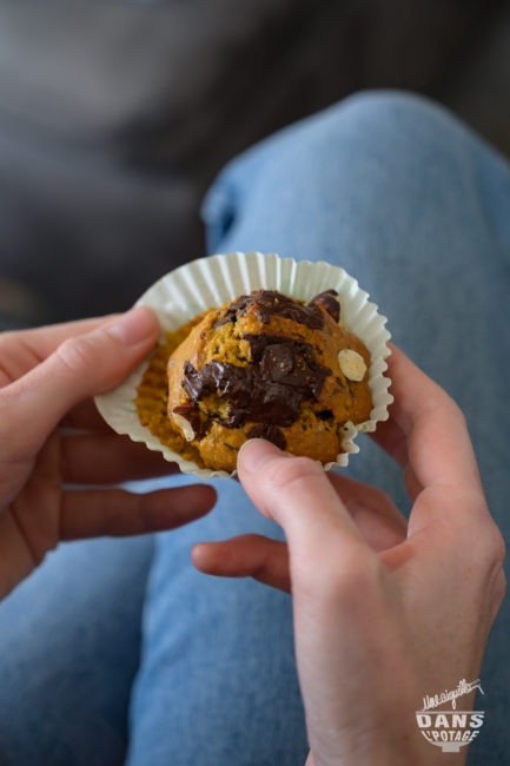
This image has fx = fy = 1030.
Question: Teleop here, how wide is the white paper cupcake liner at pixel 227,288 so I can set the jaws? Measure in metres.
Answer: Close to 0.088 metres.

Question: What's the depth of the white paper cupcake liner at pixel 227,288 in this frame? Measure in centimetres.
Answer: It's 31.3 centimetres away.

